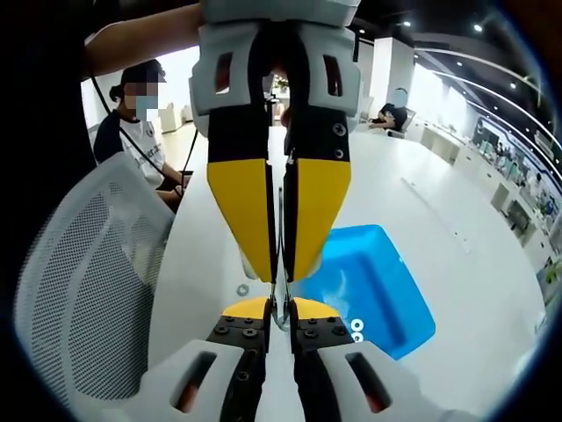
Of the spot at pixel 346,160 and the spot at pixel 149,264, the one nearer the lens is the spot at pixel 346,160.
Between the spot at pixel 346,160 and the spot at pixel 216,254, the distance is 232 mm.
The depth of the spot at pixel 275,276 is 71 mm.
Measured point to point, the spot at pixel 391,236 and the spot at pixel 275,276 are 294 mm apart.
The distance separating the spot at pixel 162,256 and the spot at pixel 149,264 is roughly 32 mm.
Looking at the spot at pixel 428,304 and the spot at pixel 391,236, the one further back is the spot at pixel 391,236.
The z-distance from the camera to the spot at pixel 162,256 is 258 mm.
